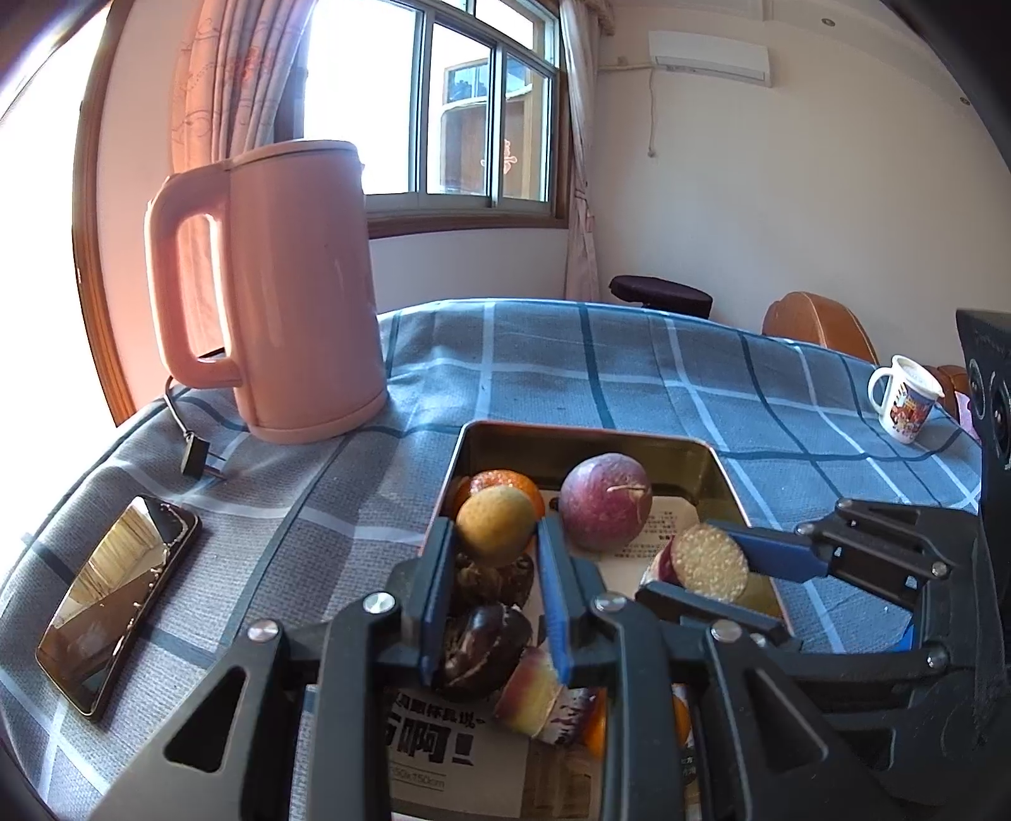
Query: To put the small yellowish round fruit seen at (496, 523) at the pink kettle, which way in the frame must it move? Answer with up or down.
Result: Up.
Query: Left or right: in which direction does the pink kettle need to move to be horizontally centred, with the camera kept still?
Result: Right.
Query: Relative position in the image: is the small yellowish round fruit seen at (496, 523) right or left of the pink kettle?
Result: Right.
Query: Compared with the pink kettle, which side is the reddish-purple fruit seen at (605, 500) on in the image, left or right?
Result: Right.
